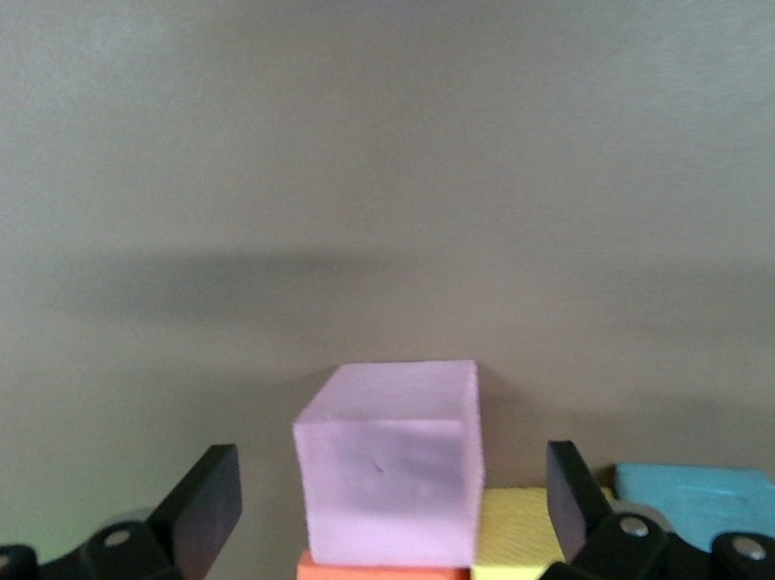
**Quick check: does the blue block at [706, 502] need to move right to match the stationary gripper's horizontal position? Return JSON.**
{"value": false}

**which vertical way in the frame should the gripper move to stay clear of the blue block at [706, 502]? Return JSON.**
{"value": "up"}

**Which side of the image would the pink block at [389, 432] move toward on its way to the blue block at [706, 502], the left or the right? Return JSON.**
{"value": "right"}

